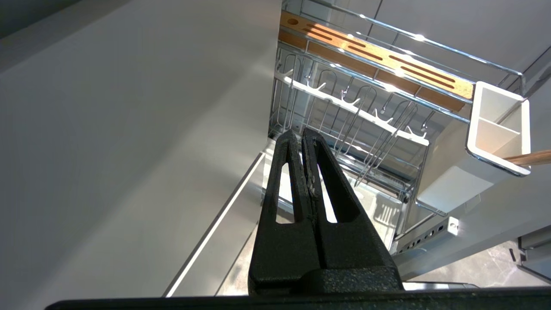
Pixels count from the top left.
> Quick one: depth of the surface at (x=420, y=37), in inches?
22.4
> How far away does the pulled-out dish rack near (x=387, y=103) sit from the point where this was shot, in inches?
19.1
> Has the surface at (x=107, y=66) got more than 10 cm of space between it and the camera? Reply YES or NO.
YES
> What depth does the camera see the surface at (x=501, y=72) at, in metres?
0.556
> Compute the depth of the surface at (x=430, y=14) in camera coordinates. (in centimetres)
53.8
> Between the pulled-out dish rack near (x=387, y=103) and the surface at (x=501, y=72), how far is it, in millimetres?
289
